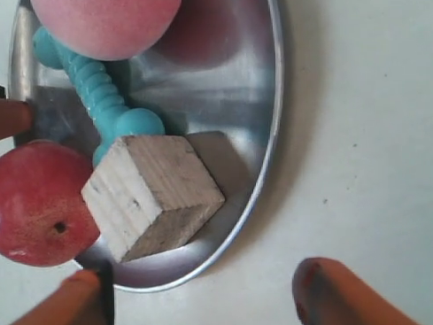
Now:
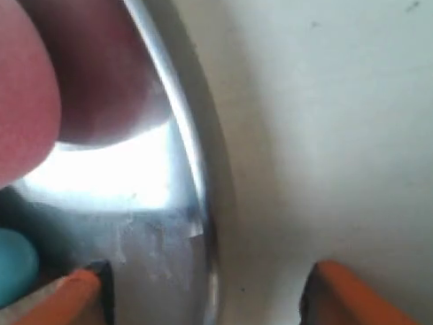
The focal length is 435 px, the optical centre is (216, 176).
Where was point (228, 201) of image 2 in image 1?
[283, 11]
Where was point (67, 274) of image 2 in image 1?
[183, 139]
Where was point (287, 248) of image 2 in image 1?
[322, 20]
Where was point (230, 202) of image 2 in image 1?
[284, 11]
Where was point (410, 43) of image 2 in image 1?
out of view
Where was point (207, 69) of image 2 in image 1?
out of view
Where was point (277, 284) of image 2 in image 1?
[321, 50]
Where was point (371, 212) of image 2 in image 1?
out of view
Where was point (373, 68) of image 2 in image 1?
out of view
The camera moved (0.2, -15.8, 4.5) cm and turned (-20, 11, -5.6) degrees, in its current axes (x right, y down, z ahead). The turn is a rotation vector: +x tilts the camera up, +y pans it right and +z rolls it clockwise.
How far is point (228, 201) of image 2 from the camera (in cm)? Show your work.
Match in image 1: (283, 11)
Lens distortion: small
Without the rotation = (283, 11) rotated by (20, -11, 5.6) degrees = (231, -189)
Parallax in y = -189 - 201 = -390 px
Pixels from centre = -189 - 176 = -365 px
Depth = (focal length · move down - pixels from centre · move ahead) / parallax = (435 · (-15.8) - (-365) · 4.5) / (-390) = (-6873 - (-1642.5)) / (-390) = -5230.5 / (-390) = 13.4 cm
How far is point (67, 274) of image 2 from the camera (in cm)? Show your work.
Match in image 1: (183, 139)
Lens distortion: small
Without the rotation = (183, 139) rotated by (20, -11, 5.6) degrees = (101, -38)
Parallax in y = -38 - 274 = -312 px
Pixels from centre = -38 - 176 = -214 px
Depth = (focal length · move down - pixels from centre · move ahead) / parallax = (435 · (-15.8) - (-214) · 4.5) / (-312) = (-6873 - (-963)) / (-312) = -5910 / (-312) = 18.9 cm
